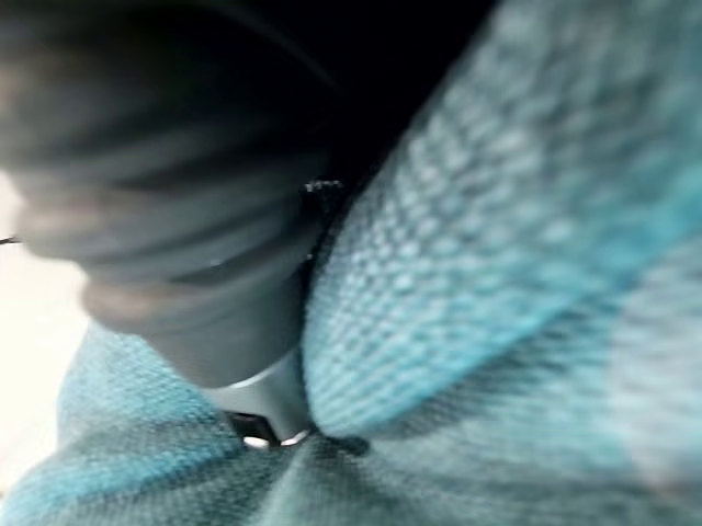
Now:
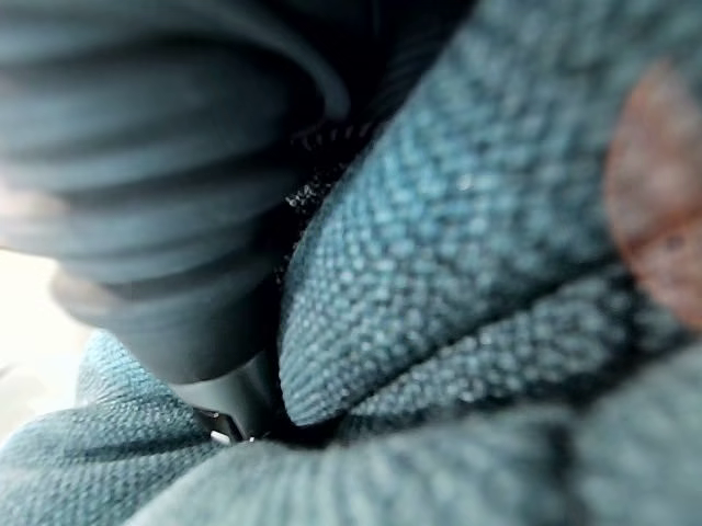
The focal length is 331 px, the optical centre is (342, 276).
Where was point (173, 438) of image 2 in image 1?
on the gripper
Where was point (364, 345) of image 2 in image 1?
moved
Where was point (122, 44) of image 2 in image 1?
out of view
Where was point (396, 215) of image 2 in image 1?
moved
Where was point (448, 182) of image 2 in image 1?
moved
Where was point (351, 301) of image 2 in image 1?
moved
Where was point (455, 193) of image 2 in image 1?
moved
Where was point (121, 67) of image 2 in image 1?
out of view
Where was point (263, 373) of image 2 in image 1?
on the gripper
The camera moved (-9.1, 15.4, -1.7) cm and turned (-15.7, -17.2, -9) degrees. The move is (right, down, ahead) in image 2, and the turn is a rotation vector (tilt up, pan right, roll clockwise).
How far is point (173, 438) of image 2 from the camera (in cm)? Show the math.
Same point in image 1: it moves with the camera, so can't triangulate
Depth ≈ 6.4 cm
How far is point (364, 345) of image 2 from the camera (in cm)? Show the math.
Same point in image 1: it moved, so can't triangulate
Depth ≈ 3.9 cm
